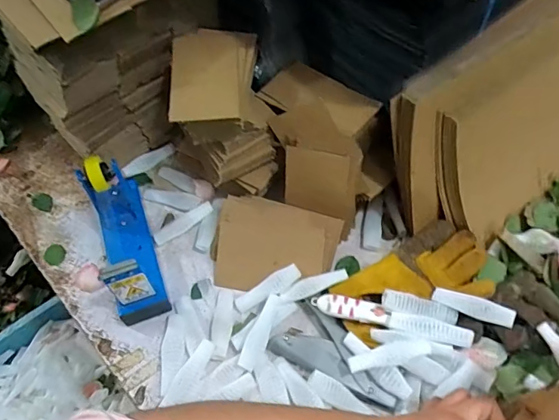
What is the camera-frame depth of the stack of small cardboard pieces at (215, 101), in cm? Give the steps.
Opposite edges: (212, 30), (219, 187)
Real size across the view ≈ 20.8 cm
Size in pixels = √((219 − 212)² + (187 − 30)²) = 157 px
Focal length ≈ 460 px
Depth = focal length × real size / size in pixels = 460 × 20.8 / 157 = 60.9 cm
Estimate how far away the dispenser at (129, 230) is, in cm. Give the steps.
Opposite edges: (96, 155), (142, 321)
Real size across the view ≈ 22.0 cm
Size in pixels = √((142 − 96)² + (321 − 155)²) = 172 px
Depth = focal length × real size / size in pixels = 460 × 22.0 / 172 = 58.8 cm
